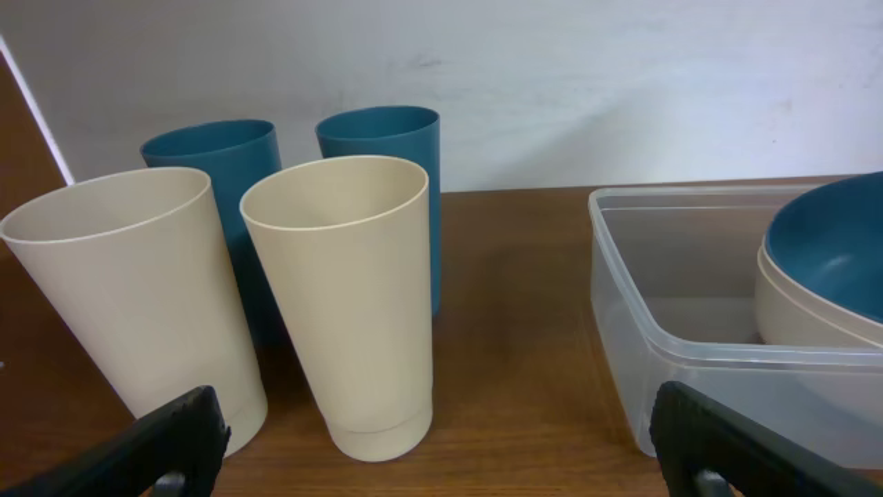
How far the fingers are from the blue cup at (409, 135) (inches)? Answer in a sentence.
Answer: The distance from the fingertips to the blue cup at (409, 135) is 8.7 in.
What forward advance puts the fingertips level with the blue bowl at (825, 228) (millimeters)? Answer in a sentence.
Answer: In the pointing direction, the distance still to close between the jaws and the blue bowl at (825, 228) is 238 mm.
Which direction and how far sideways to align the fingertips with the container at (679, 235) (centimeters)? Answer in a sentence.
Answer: Laterally, the container at (679, 235) lies away from the gripper tips by 19.2 cm to the right.
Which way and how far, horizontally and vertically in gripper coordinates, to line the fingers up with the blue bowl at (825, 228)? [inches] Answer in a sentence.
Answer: Move the gripper 11.4 in to the right and 2.4 in down.
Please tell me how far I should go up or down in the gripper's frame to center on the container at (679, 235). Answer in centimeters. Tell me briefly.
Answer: Go 7.7 cm down.
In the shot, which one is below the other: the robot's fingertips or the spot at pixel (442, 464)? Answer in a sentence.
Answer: In the shot, the spot at pixel (442, 464) is below the robot's fingertips.
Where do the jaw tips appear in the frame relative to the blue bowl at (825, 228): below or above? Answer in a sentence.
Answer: In the frame, the jaw tips are below the blue bowl at (825, 228).
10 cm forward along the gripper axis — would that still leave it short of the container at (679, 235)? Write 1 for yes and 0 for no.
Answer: 1
